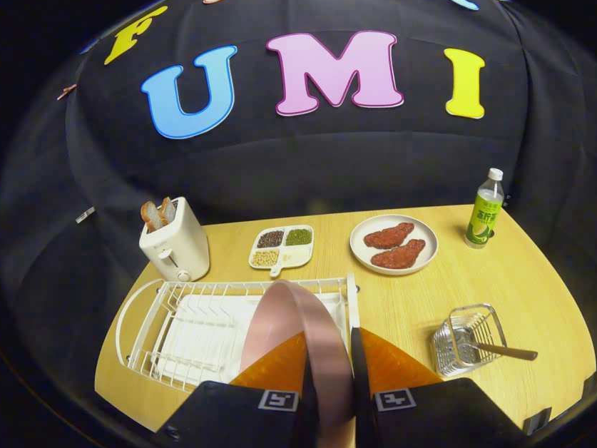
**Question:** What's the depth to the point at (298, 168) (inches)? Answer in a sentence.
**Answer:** From the viewpoint of this photo, the point at (298, 168) is 25 in away.

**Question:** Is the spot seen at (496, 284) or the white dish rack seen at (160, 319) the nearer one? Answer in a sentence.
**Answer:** Of the spot seen at (496, 284) and the white dish rack seen at (160, 319), the one in front from the camera's view is the spot seen at (496, 284).

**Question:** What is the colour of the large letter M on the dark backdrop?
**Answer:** Pink

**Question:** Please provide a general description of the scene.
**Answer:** A light wooden table stands before a dark fabric backdrop decorated with large colourful letters. Various kitchen items are arranged on the table, including a toaster, a dish rack, a sectioned dish, a plate of reddish food, a bottle and a small wire basket. Part of a gripper with dark and orange fingers is visible in the foreground.

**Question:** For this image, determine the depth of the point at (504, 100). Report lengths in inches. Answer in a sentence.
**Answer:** The point at (504, 100) has a depth from the camera of 17 in.

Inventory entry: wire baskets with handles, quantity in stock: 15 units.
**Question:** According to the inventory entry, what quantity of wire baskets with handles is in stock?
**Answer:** 15 units

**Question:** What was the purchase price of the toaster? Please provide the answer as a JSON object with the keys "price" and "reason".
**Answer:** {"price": null, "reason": "The purchase price cannot be determined from the photograph."}

